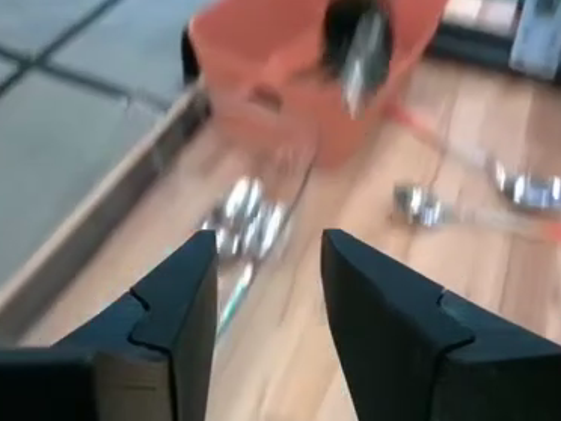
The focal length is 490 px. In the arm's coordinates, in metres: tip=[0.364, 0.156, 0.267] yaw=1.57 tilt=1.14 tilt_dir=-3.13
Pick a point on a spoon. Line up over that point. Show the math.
Spoon: at (426, 213)
Going straight down, the gripper lands: below the picture
Offset right in the picture ≈ 0.160 m
Offset up in the picture ≈ 0.216 m
Picture right, in the arm's axes = (cos(yaw), sin(yaw)) = (cos(1.57), sin(1.57)) = (0.001, 1.000)
Picture up, in the arm's axes = (-sin(yaw), cos(yaw)) = (-1.000, 0.001)
Move = offset right * picture right + offset up * picture up = 0.160 * (0.001, 1.000) + 0.216 * (-1.000, 0.001) = (-0.216, 0.160) m
Target = tip + move = (0.364, 0.156) + (-0.216, 0.160) = (0.148, 0.316) m
Distance to move = sqrt((-0.216)^2 + 0.160^2) = 0.269 m
Lined up already (within 0.02 m)? 0.269 >= 0.02, so no
